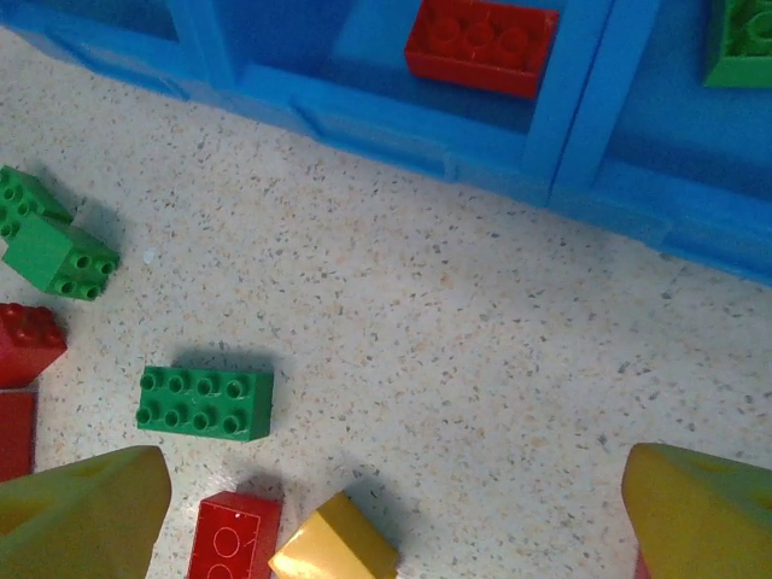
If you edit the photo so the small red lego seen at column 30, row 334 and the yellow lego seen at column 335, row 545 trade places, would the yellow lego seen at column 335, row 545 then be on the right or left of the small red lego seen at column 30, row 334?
Left
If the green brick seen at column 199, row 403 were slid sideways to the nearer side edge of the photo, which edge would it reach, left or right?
Left
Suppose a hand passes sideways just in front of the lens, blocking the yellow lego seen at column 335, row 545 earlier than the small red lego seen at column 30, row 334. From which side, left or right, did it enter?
Right
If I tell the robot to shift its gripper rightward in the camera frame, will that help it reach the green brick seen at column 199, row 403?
No
